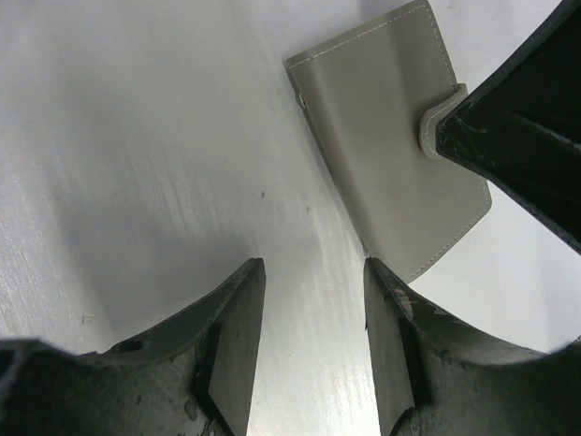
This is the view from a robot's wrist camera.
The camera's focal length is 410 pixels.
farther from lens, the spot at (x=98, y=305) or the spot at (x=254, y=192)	spot at (x=254, y=192)
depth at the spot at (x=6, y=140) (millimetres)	114
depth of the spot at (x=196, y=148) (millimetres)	140
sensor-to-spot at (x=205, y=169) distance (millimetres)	142
